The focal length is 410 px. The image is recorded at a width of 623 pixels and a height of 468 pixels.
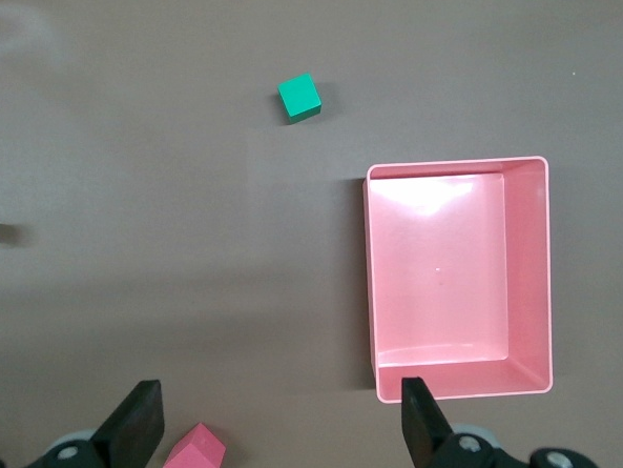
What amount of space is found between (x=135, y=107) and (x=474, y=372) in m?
0.66

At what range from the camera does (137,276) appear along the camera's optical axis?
636 millimetres

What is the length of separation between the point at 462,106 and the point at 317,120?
22.5cm

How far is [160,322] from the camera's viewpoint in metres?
0.64

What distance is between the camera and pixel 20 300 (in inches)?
24.96

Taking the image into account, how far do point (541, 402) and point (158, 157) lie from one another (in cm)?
72.8

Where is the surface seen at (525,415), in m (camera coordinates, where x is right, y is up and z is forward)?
(0.350, -0.297, 0.658)

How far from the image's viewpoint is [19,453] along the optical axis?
64.8 centimetres

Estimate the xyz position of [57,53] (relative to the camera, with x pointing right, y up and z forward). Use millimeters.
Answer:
(-389, 277, 615)

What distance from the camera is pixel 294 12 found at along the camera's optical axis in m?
0.62

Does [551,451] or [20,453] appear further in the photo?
[20,453]

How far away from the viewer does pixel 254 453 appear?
65.5cm

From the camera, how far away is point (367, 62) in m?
0.62

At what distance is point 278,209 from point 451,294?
0.30 metres

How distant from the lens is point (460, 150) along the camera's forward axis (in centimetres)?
63.3

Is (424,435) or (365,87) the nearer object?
(424,435)

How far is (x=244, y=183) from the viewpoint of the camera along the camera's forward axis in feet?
2.07

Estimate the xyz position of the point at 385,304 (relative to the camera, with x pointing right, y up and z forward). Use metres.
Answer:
(0.116, -0.112, 0.645)

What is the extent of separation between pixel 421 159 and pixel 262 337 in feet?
1.23

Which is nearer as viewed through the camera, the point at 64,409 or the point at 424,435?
the point at 424,435

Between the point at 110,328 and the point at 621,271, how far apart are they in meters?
0.82
